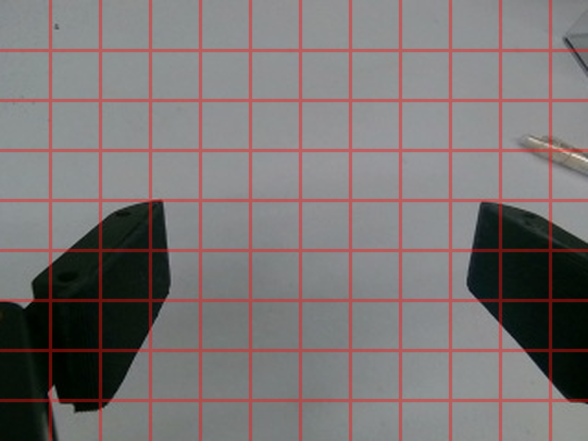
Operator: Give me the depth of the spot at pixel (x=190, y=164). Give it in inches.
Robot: 8.5 inches.
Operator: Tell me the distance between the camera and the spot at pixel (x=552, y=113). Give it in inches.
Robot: It's 10.8 inches away.
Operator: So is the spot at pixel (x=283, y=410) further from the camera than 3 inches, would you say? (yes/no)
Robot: Yes.
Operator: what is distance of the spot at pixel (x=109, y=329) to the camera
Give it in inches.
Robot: Around 2.9 inches.
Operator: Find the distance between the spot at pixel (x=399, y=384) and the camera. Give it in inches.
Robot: Somewhere near 7.2 inches.
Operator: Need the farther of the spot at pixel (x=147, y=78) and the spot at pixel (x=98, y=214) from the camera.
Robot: The more distant is the spot at pixel (x=147, y=78).
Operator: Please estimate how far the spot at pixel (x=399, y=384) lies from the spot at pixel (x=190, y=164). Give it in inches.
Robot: 6.0 inches or so.
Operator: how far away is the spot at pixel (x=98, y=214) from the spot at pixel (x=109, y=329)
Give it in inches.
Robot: About 5.5 inches, straight-line.
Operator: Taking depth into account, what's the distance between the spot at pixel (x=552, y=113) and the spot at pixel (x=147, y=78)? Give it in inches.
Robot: Just about 10.6 inches.
